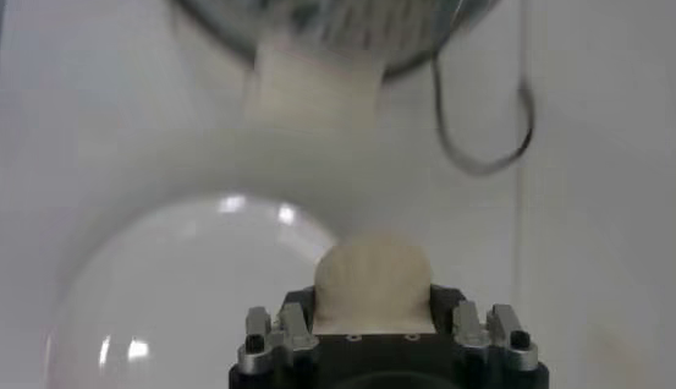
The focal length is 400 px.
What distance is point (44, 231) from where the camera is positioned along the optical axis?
0.391 m

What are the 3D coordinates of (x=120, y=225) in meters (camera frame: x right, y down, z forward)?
(-0.216, 0.031, 0.408)

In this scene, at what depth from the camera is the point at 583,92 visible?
57.3 cm

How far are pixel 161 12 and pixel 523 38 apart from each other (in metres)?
0.462

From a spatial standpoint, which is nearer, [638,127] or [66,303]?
[66,303]

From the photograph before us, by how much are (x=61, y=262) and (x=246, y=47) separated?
0.924 ft

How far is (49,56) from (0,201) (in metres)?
0.146

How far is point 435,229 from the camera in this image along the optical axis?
1.628 ft

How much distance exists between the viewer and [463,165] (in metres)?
0.514

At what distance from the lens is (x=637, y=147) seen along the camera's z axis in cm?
59.2

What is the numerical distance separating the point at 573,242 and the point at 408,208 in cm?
25.7

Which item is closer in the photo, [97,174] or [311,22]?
[311,22]

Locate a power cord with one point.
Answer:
[479, 168]

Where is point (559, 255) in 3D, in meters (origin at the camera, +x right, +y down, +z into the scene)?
(0.307, 0.084, 0.541)

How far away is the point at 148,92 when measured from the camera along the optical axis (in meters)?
0.426

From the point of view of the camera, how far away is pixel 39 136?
0.397m

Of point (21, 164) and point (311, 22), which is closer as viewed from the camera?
point (311, 22)

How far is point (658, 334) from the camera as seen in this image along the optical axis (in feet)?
1.881
